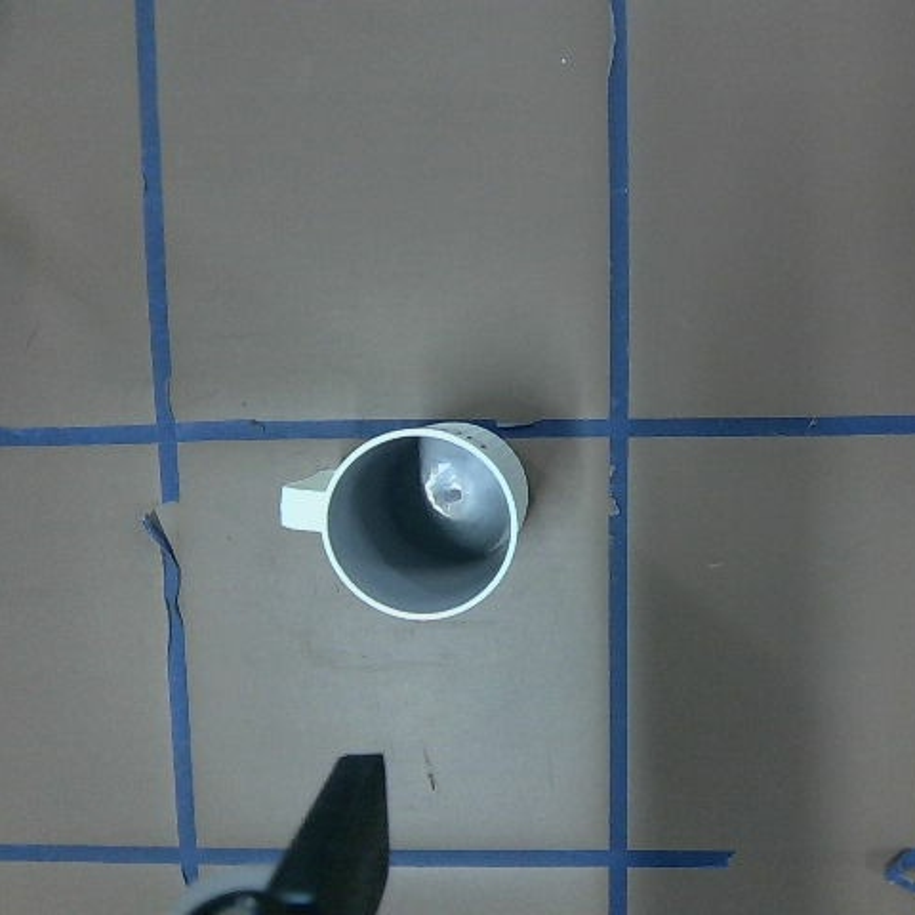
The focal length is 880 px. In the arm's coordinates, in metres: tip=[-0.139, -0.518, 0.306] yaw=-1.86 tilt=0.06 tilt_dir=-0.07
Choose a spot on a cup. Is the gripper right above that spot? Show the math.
Cup: at (416, 515)
Going straight down, the gripper lands at: (617, 538)
Error right in the image ~ -0.106 m
Error up in the image ~ 0.014 m
Image right, in the arm's axes = (cos(yaw), sin(yaw)) = (cos(-1.86), sin(-1.86)) = (-0.285, -0.958)
Image up, in the arm's axes = (-sin(yaw), cos(yaw)) = (0.958, -0.285)
Move = error right * image right + error up * image up = -0.106 * (-0.285, -0.958) + 0.014 * (0.958, -0.285) = (0.044, 0.098) m
New position = tip + move = (-0.139, -0.518) + (0.044, 0.098) = (-0.095, -0.420) m
Length of the move = sqrt(0.044**2 + 0.098**2) = 0.107 m
Lined up (within 0.02 m)? 0.107 >= 0.02, so no
